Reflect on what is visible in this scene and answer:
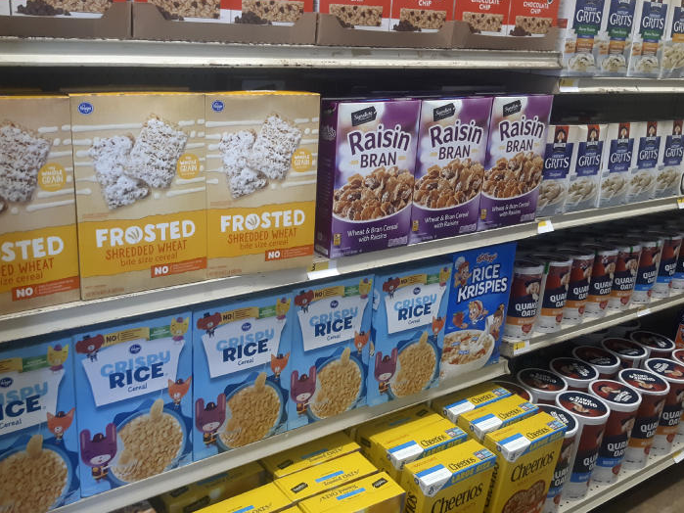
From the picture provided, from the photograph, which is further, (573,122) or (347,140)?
(573,122)

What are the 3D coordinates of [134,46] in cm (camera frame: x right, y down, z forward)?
(-39, -40, 127)

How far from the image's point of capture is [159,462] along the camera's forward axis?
61.8 inches

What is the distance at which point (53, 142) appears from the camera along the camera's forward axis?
3.95 feet

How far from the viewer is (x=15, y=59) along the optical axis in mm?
1145

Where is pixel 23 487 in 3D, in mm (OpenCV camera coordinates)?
(-659, 478, 1379)

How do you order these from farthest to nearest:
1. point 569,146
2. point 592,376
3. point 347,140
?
point 592,376 > point 569,146 > point 347,140

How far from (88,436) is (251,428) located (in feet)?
1.39

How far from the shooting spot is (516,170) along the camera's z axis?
2.01m

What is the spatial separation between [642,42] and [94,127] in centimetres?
182

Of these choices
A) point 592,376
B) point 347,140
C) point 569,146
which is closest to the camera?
point 347,140

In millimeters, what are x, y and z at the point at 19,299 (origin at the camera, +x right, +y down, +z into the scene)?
(-604, 80, 1252)

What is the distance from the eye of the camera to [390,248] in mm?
1793

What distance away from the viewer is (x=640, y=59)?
2.27m

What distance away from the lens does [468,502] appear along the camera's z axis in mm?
2000

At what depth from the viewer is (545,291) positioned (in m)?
2.37

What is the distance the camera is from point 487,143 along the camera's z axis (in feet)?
6.24

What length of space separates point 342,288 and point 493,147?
596 mm

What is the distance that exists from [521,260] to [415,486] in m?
0.89

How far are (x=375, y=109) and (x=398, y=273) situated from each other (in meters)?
0.48

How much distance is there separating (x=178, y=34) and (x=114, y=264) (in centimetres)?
47

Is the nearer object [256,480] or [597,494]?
[256,480]

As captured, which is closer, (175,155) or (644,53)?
(175,155)
